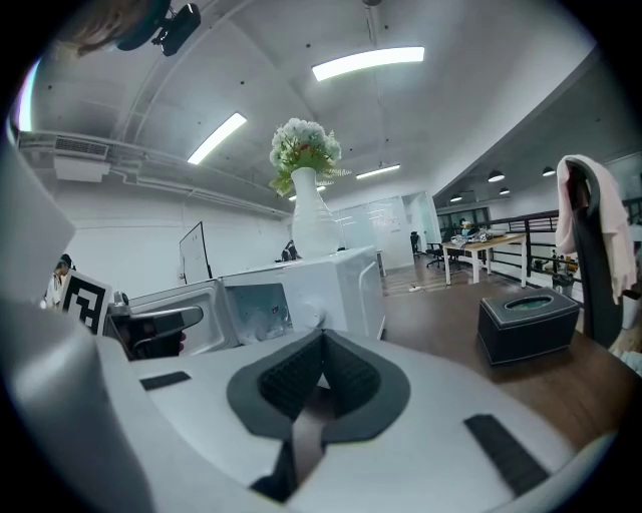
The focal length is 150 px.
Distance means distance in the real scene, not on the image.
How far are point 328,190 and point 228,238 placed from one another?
3.716m

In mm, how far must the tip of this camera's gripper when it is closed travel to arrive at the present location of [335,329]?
113

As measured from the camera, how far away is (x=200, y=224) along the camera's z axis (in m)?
1.642

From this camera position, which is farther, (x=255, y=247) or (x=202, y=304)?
(x=255, y=247)

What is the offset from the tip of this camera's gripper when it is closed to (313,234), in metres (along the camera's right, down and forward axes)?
(-0.014, -0.095, 0.192)

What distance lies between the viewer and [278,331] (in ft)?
1.409

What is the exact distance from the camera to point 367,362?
0.211ft

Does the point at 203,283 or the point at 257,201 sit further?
the point at 257,201

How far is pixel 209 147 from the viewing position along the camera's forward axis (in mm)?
1602

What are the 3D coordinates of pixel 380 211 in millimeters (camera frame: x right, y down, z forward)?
(1879, -1464, 4751)

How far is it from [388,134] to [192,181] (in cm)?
477.9

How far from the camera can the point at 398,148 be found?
3.673 metres

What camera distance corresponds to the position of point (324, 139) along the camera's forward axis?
297mm

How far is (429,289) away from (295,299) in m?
2.998

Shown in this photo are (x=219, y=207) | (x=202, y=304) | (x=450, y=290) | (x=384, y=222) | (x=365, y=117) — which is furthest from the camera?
(x=384, y=222)

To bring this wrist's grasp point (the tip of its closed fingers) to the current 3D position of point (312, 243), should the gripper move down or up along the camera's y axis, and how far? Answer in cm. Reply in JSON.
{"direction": "up", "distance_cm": 7.7}

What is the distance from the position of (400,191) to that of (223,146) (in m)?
5.094

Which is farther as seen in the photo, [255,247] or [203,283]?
[255,247]

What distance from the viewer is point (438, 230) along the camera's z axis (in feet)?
13.608

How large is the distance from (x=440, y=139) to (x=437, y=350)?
464.0 cm

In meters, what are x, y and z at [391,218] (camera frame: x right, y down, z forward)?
(2.226, -1.220, 4.669)

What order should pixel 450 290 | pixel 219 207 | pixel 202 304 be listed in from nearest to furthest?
pixel 202 304 → pixel 450 290 → pixel 219 207

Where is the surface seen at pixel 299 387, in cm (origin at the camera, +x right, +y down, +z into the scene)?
(-1.5, 8.1, 7.5)

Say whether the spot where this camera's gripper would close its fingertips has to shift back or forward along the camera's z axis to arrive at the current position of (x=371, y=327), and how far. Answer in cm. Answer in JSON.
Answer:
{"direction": "forward", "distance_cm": 19.4}

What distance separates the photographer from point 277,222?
530.6 centimetres

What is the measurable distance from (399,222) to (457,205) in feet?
7.115

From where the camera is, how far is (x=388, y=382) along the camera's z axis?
0.160 ft
